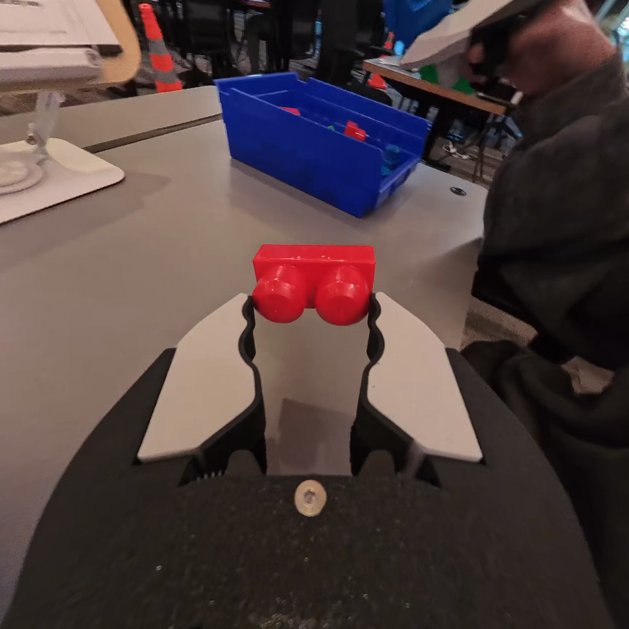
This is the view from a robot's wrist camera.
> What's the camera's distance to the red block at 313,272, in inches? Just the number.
5.4
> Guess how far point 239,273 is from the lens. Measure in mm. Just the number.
297
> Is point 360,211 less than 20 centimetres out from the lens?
nope
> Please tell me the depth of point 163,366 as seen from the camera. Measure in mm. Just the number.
83
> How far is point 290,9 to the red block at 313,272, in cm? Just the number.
371.5
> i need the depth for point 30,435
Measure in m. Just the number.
0.174
